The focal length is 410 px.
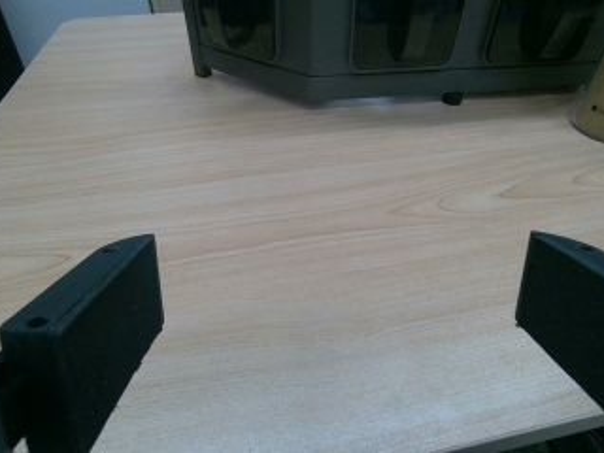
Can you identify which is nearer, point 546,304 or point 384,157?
point 546,304

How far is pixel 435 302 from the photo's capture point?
213 millimetres

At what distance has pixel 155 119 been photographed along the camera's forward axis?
380 millimetres

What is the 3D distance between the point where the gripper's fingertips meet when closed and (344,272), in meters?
0.118

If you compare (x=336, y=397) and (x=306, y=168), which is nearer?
(x=336, y=397)

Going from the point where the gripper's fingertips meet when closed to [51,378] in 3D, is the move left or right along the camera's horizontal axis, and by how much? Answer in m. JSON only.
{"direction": "left", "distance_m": 0.046}

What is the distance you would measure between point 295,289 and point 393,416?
0.080 m

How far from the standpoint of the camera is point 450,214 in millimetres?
270

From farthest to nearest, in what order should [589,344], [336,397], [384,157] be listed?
[384,157]
[336,397]
[589,344]

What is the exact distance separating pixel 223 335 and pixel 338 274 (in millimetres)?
71

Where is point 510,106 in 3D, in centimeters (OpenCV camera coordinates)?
(20.6, -11.9, 40.6)

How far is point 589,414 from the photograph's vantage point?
16.7 cm

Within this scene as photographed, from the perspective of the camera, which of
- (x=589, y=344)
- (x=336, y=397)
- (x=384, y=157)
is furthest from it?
(x=384, y=157)

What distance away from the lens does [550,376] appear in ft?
0.593

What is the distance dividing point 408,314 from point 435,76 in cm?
28.2

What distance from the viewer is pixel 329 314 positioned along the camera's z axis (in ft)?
0.680

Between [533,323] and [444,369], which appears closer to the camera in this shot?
[533,323]

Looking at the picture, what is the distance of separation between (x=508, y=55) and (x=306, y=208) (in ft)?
0.916

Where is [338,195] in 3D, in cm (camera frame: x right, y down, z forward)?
(2.6, -2.2, 28.7)

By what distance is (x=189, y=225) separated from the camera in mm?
261

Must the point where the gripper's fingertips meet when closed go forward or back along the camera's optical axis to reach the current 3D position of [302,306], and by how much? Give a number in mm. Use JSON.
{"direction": "forward", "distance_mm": 97}

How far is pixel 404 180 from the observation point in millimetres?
302

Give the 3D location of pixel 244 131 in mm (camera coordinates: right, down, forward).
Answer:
(-51, -85, 364)

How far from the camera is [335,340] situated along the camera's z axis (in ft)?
0.639

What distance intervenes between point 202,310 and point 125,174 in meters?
0.153

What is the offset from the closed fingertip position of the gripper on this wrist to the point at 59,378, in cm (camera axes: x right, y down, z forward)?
(-4.5, 1.5, -5.3)

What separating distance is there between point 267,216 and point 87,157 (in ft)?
0.550
